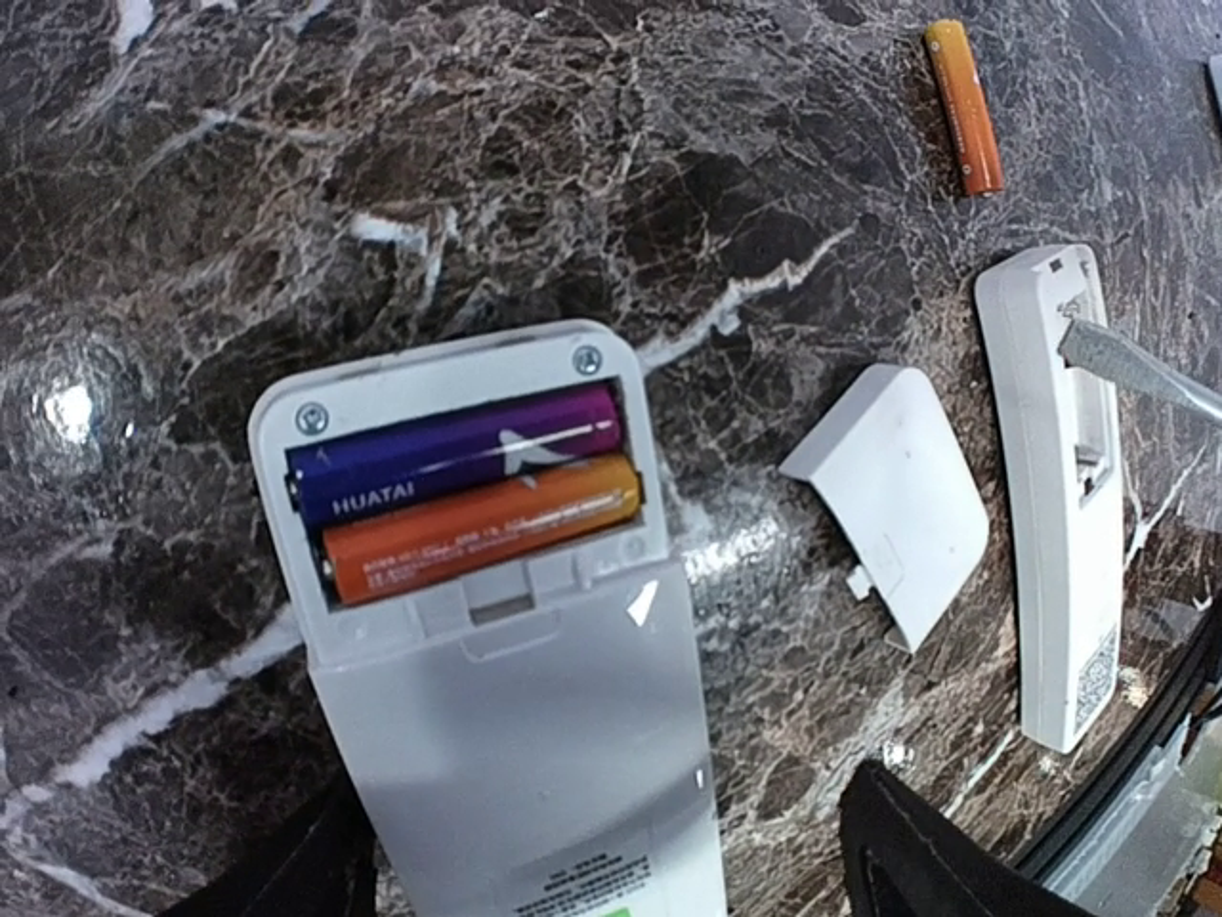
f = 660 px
Operator: From the camera's view, does putting your hand on the right side of the orange cylindrical battery at (x=430, y=543) and pushing move the orange cylindrical battery at (x=430, y=543) toward the long narrow white plastic remote at (x=1058, y=415)?
Options: yes | no
Robot: no
Operator: Pushing the long narrow white plastic remote at (x=1058, y=415) from its left side in the image, would it travel toward the edge or the middle of the photo?
Options: the edge | the middle
Robot: the edge
Operator: If both were identical tools, which would look larger to this wrist camera, the long narrow white plastic remote at (x=1058, y=415) or the orange cylindrical battery at (x=430, y=543)?
Options: the long narrow white plastic remote | the orange cylindrical battery
Robot: the orange cylindrical battery
